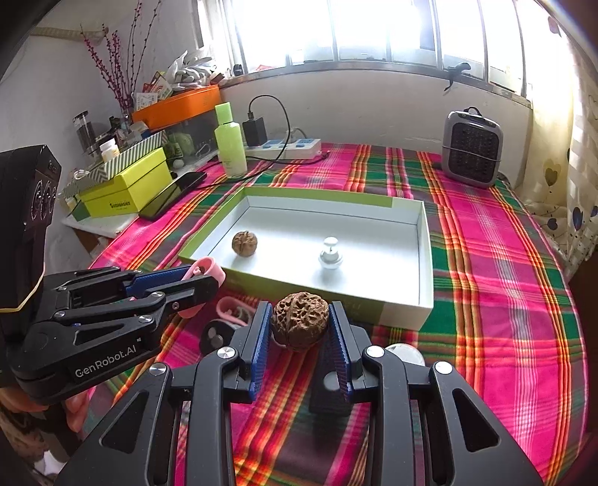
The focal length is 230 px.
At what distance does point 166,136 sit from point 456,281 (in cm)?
73.0

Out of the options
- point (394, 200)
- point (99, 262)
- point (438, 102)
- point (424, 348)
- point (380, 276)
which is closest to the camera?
point (424, 348)

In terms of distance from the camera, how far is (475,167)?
296 millimetres

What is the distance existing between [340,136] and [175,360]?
0.633 metres

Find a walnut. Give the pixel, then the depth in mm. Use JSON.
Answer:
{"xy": [299, 320], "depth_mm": 100}

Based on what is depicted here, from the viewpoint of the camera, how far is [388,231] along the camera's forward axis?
25.6 cm

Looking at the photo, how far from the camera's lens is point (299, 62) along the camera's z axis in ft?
1.606

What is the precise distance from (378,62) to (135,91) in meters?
0.701

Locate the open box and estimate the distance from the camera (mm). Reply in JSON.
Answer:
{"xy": [424, 257], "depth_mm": 197}

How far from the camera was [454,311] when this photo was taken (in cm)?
16.8

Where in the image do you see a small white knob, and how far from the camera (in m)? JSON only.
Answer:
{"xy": [330, 254], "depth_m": 0.215}

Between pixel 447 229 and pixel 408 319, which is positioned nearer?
pixel 408 319

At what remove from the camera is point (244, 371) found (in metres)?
0.073

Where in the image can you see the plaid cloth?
[504,299]

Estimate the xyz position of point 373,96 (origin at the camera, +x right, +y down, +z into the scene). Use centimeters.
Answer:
(20.0, -40.3, 47.6)

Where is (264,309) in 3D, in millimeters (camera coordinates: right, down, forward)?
(-16, 28, 108)

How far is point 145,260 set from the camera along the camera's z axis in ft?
0.922

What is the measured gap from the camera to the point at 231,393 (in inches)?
2.56

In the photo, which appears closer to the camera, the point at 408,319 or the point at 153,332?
the point at 153,332

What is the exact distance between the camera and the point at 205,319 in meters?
0.201
